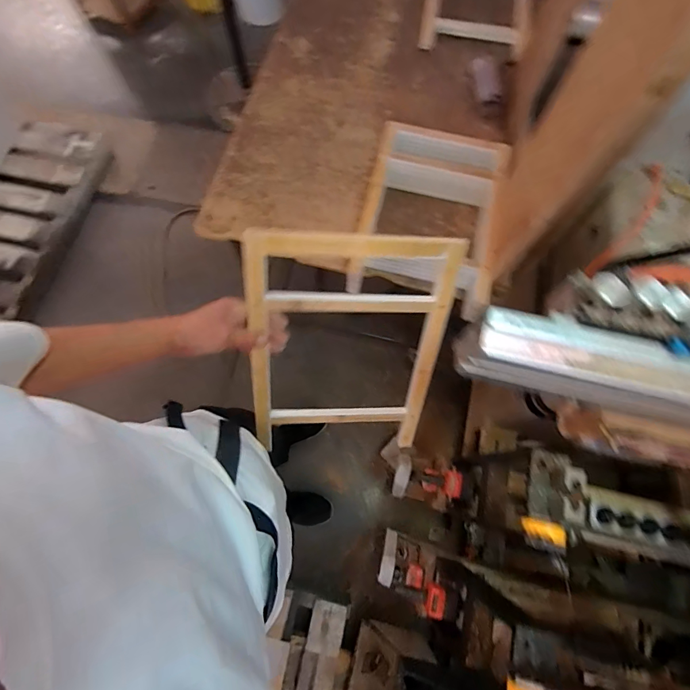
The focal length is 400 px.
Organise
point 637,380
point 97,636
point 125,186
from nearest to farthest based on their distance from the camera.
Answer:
point 97,636
point 637,380
point 125,186

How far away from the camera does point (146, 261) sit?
5.299 feet

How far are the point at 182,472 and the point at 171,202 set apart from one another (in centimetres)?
190.3

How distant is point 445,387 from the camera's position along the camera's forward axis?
1573 mm

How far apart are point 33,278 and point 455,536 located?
203.5cm

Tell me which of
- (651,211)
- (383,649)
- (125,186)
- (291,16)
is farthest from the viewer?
(125,186)

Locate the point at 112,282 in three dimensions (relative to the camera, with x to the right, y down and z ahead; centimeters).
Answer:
(-97.1, -26.0, 165.1)

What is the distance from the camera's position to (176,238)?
1.575 metres

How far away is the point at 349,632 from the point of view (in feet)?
4.042

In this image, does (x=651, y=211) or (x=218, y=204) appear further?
(x=218, y=204)

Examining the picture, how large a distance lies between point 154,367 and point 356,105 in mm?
1180

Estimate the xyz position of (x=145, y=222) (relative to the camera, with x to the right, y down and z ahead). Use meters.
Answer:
(-0.910, -0.556, 1.801)

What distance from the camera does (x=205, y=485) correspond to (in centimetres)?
37.0

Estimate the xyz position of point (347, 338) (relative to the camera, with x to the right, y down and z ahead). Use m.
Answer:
(0.007, -0.022, 1.438)

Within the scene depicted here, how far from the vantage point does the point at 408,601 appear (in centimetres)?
130.9

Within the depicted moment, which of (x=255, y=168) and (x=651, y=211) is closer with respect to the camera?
(x=651, y=211)

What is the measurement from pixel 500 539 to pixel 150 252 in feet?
5.222

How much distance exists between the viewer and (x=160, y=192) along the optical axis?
6.460 ft

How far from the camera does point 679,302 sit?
0.251 meters

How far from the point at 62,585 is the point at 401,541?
1106 millimetres

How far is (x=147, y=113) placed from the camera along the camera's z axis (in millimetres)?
2136

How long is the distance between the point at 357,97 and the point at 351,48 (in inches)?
10.09

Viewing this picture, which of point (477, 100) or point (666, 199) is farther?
point (477, 100)
